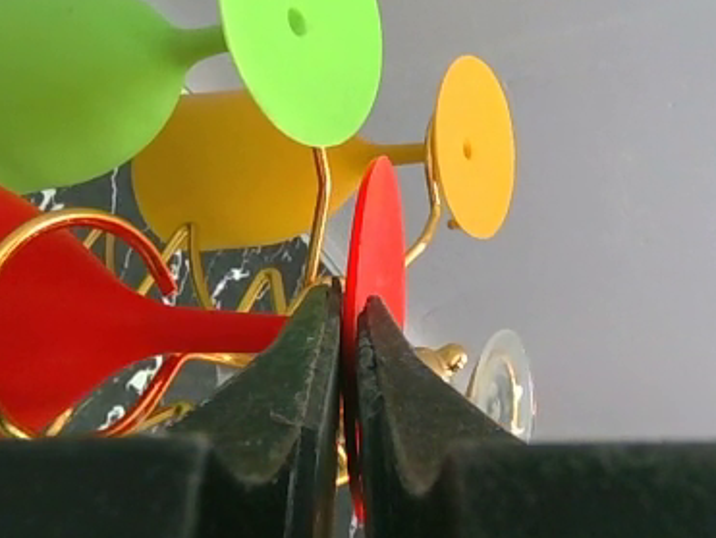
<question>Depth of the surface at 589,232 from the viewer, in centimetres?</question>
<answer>About 65.9 centimetres</answer>
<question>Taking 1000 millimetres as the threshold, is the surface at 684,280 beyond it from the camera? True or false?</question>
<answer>False</answer>
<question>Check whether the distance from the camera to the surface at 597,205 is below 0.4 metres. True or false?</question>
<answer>False</answer>
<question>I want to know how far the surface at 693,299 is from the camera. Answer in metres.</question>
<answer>About 0.704 metres</answer>
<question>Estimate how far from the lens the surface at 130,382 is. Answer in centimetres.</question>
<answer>About 54.5 centimetres</answer>
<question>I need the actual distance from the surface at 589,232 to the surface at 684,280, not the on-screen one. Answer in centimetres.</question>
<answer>About 10.5 centimetres</answer>
